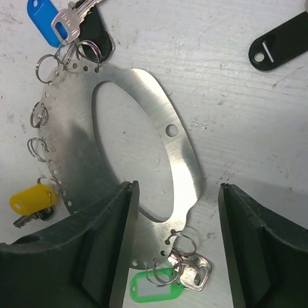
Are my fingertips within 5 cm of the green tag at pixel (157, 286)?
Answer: No
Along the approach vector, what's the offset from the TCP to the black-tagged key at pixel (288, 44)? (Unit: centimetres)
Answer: ~7.7 cm
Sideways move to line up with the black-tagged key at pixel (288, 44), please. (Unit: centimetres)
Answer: 6.7 cm right
